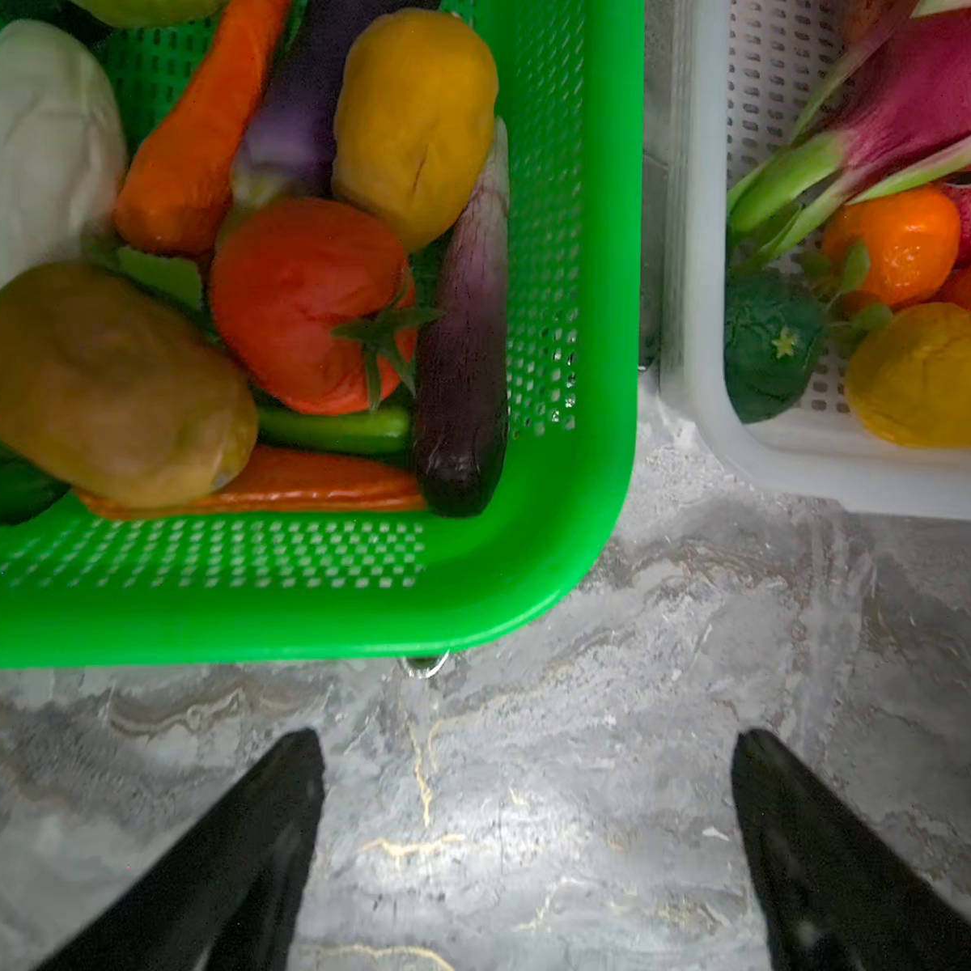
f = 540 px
The up/down offset of the brown potato from the tool axis, in the gripper's frame, is 3.5 centimetres up.
Horizontally, the green basket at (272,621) is offset from the gripper to the left.
Straight-line range from the fingertips to the red tomato: 14.6 centimetres.
Looking down the gripper's axis, the fingertips are behind the green basket by 5.7 centimetres.
To grasp the brown potato, the jaws have to slide left.
Only counting the approach direction, the brown potato is forward of the fingertip plane by 8.8 centimetres.
Seen from the hand camera, aiming at the yellow-orange vegetable calls for a shift up.
